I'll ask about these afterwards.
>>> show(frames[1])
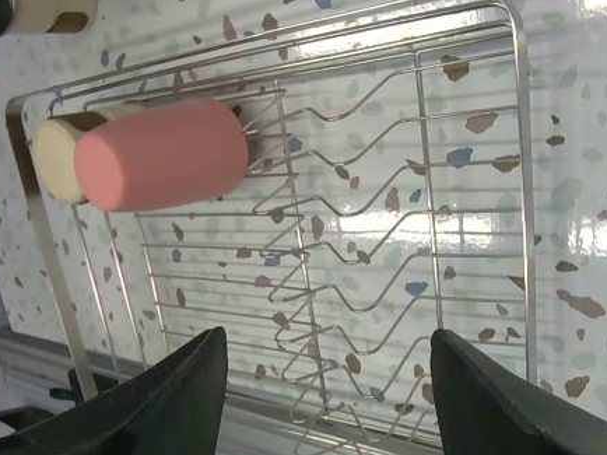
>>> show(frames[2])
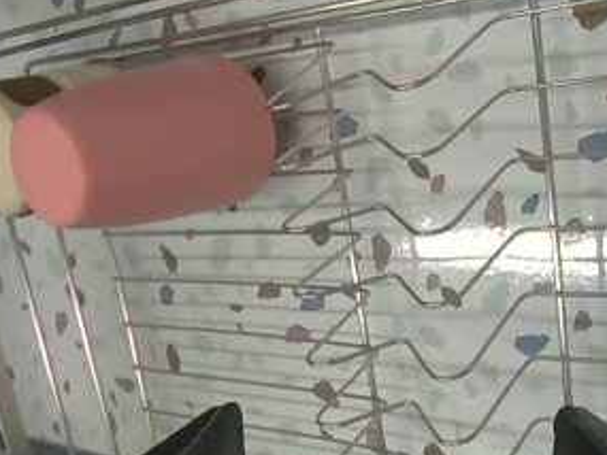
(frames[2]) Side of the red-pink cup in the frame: left.
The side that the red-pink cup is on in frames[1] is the left.
